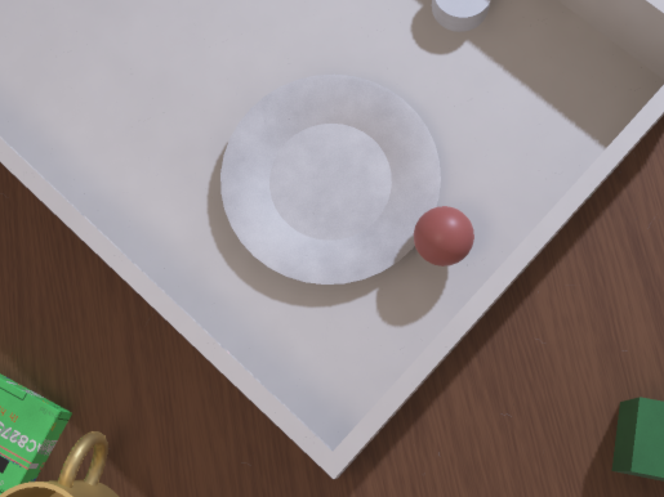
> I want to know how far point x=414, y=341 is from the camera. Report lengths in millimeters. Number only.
672
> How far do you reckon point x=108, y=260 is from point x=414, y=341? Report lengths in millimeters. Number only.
226
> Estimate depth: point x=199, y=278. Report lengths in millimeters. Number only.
689
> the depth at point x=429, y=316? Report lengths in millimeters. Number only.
676
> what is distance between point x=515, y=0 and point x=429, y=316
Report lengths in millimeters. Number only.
262
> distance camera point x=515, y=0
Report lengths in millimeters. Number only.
731
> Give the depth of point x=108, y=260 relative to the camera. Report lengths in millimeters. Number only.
621
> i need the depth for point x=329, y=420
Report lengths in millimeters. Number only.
661
